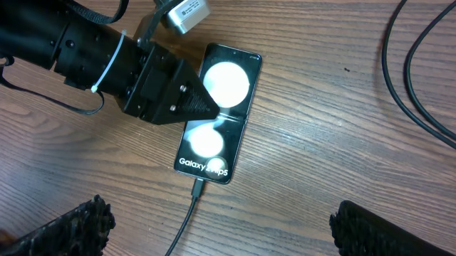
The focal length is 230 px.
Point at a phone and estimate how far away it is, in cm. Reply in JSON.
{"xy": [208, 150], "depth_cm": 28.4}
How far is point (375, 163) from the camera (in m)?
0.245
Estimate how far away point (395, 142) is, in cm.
24.3
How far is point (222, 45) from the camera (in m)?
0.298
